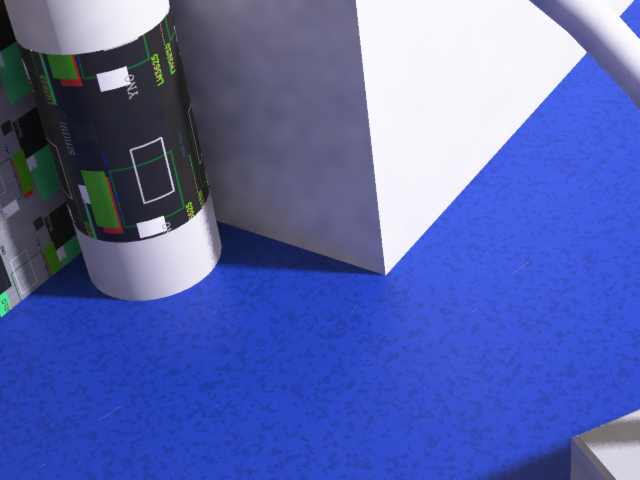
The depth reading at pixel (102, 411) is fifty-five centimetres.
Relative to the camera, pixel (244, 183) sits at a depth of sixty-four centimetres.
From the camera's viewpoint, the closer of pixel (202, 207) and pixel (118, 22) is pixel (118, 22).
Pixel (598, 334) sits fifty-six centimetres from the camera.
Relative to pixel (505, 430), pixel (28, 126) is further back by nine centimetres.
